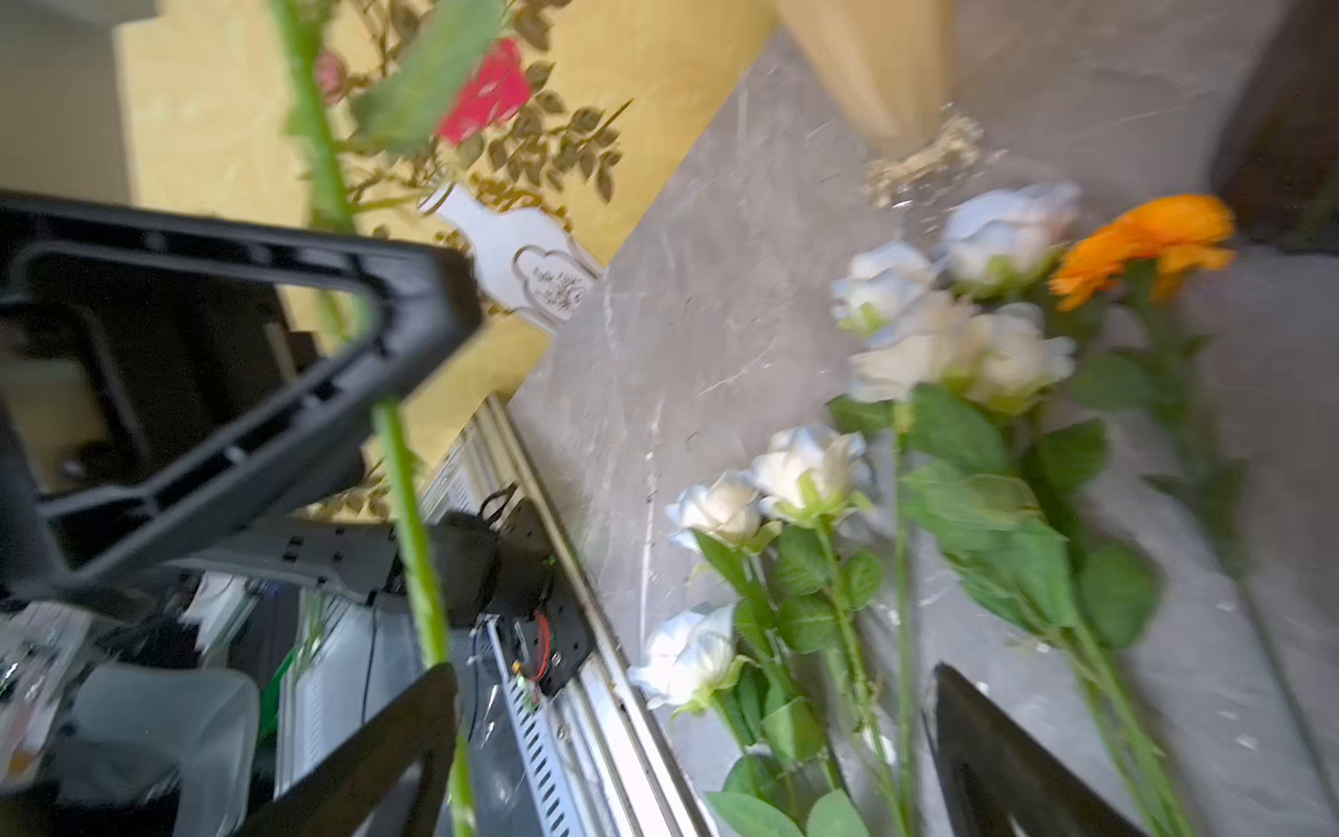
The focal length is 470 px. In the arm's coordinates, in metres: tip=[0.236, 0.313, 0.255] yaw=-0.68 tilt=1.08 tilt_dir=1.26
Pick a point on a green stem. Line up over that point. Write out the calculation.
Green stem: at (867, 713)
Where the gripper would land: (925, 696)
Gap right in the image ≈ -0.027 m
Gap up in the image ≈ -0.008 m
Image right, in the arm's axes = (cos(yaw), sin(yaw)) = (cos(-0.68), sin(-0.68)) = (0.778, -0.629)
Image up, in the arm's axes = (-sin(yaw), cos(yaw)) = (0.629, 0.778)
Move = gap right × image right + gap up × image up = -0.027 × (0.778, -0.629) + (-0.008) × (0.629, 0.778) = (-0.026, 0.011) m
Goal = tip + move = (0.236, 0.313) + (-0.026, 0.011) = (0.210, 0.324) m
Length of the move = √((-0.026)² + 0.011²) = 0.028 m
Already lined up (within 0.02 m)? 0.028 ≥ 0.02, so no
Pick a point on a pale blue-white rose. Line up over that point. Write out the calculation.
Pale blue-white rose: at (1006, 231)
Where the gripper would land: (925, 696)
Gap right in the image ≈ 0.107 m
Gap up in the image ≈ 0.230 m
Image right, in the arm's axes = (cos(yaw), sin(yaw)) = (cos(-0.68), sin(-0.68)) = (0.778, -0.629)
Image up, in the arm's axes = (-sin(yaw), cos(yaw)) = (0.629, 0.778)
Move = gap right × image right + gap up × image up = 0.107 × (0.778, -0.629) + 0.230 × (0.629, 0.778) = (0.228, 0.112) m
Goal = tip + move = (0.236, 0.313) + (0.228, 0.112) = (0.464, 0.425) m
Length of the move = √(0.228² + 0.112²) = 0.254 m
Already lined up (within 0.02 m)? 0.254 ≥ 0.02, so no
